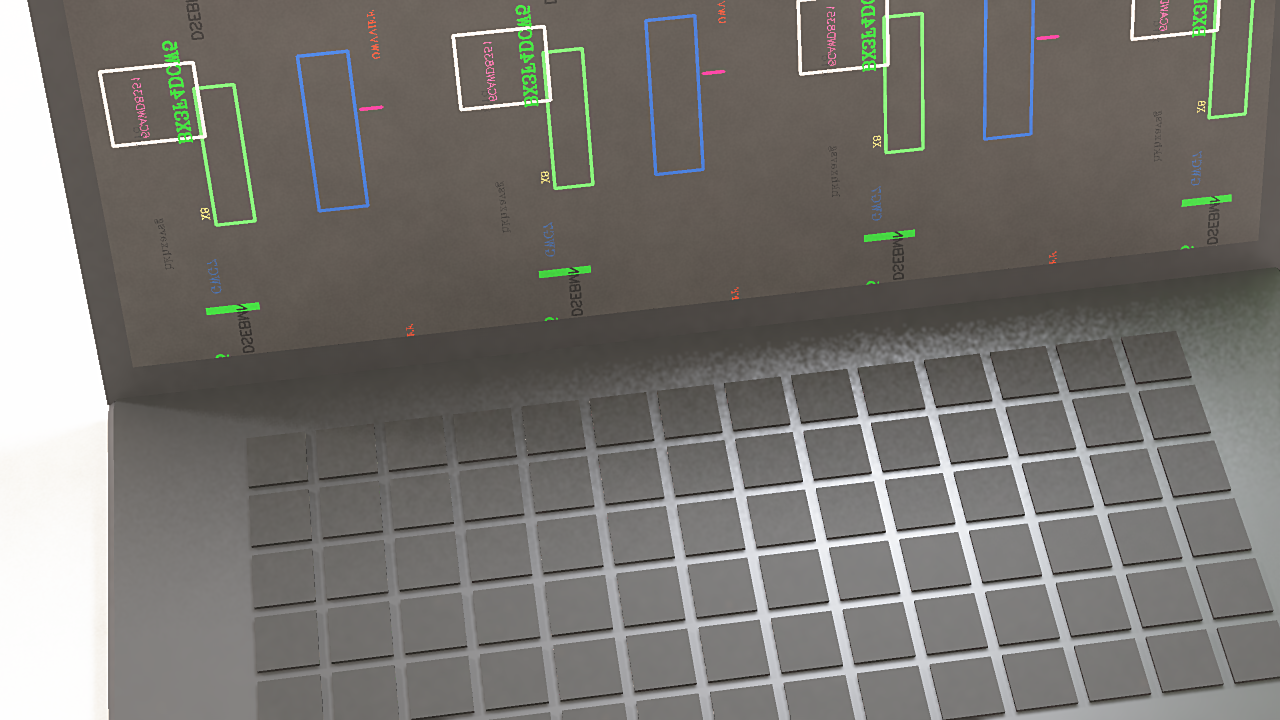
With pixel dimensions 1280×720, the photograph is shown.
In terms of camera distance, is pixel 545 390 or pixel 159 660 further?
pixel 545 390

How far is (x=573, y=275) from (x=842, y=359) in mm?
80

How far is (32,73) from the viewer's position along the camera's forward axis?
72.6 centimetres

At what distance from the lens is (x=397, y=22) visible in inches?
23.43

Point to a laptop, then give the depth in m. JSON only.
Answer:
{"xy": [682, 355], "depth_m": 0.644}

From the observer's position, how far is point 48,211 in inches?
27.25

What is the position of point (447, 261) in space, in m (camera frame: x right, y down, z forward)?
(-0.053, -0.027, 0.629)

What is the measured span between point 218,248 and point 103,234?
0.100 ft

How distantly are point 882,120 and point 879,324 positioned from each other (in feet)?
0.20

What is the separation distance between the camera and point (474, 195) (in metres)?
0.62

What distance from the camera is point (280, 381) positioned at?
0.64 meters

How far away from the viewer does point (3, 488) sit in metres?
0.63

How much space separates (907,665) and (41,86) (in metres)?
0.34

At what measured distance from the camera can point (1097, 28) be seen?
620 mm

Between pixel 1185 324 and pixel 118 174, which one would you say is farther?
pixel 1185 324

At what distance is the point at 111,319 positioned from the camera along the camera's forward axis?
625 millimetres

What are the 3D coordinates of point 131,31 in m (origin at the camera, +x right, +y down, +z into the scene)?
(-0.131, -0.085, 0.587)
